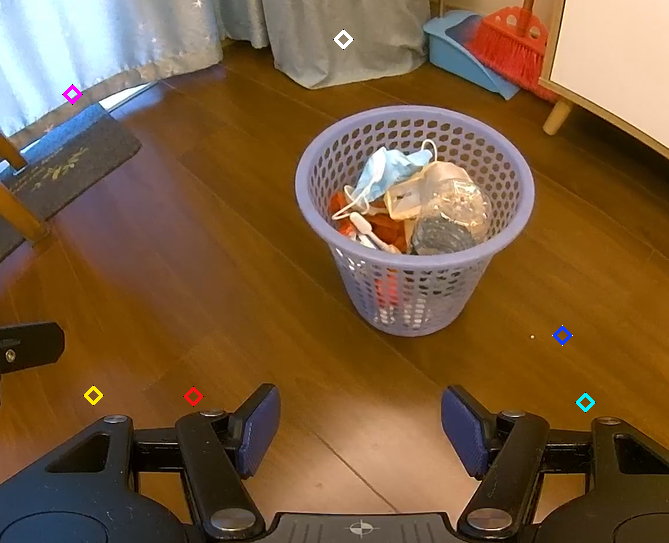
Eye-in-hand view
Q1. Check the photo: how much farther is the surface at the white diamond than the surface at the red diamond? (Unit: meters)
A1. 0.323 m

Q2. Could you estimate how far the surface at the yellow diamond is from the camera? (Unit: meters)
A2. 0.547 m

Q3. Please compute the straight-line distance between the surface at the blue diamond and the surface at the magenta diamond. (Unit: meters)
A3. 1.155 m

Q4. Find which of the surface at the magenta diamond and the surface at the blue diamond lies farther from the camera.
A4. the surface at the magenta diamond

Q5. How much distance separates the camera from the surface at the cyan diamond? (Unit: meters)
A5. 0.468 m

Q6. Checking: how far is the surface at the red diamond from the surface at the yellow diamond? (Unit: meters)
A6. 0.162 m

